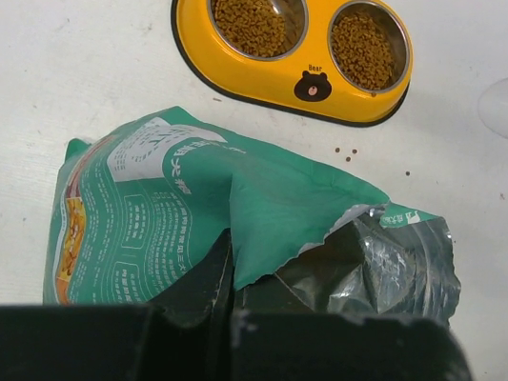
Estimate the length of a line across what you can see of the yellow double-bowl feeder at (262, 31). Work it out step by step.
True span: about 35.3 cm
Edge pixels: (171, 10), (411, 67)
Apparent span = sqrt((411 - 171)^2 + (67 - 10)^2) = 247 px
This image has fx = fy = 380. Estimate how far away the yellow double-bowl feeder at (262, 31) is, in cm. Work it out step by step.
Distance = focal length * true span / apparent span = 380 * 35.3 / 247 = 54.3 cm
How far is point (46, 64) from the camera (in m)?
0.44
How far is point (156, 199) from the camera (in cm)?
16.5
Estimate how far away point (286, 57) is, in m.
0.49
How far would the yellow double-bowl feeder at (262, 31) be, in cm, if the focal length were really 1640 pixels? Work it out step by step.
Distance = focal length * true span / apparent span = 1640 * 35.3 / 247 = 234.4 cm
